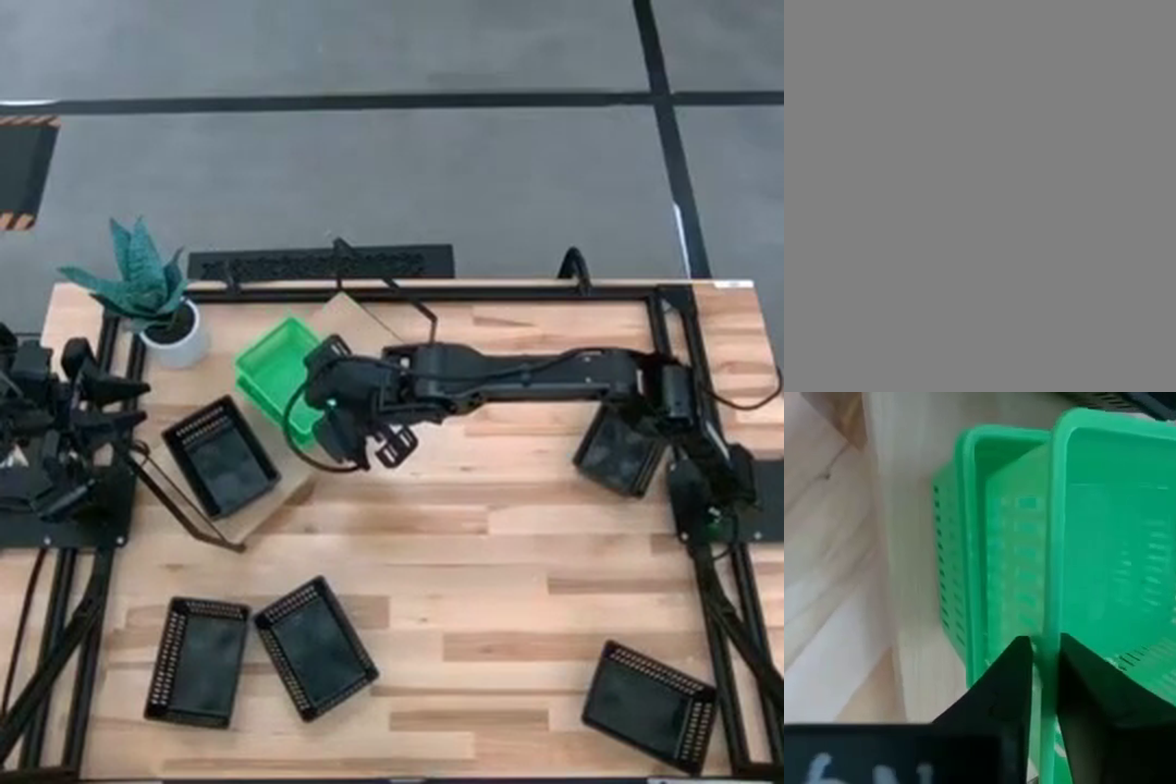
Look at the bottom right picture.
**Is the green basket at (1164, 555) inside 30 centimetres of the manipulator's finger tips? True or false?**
True

